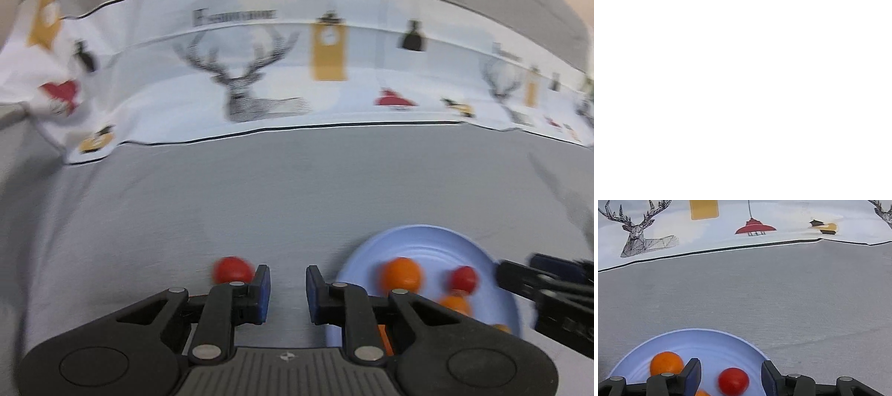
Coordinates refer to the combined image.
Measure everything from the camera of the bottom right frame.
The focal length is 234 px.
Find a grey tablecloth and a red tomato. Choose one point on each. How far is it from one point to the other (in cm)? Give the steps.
Grey tablecloth: at (765, 295), depth ≈ 33.5 cm
Red tomato: at (733, 382), depth ≈ 22.7 cm
Difference across the image ≈ 10.5 cm
Depth difference = 33.5 − 22.7 = 10.8 cm
Distance = √(difference across the image² + depth difference²) = √(10.5² + 10.8²) = 15.1 cm
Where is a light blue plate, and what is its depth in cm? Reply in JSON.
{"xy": [749, 347], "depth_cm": 25.3}
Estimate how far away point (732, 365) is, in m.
0.260
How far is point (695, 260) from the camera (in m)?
0.400
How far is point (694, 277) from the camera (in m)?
0.371
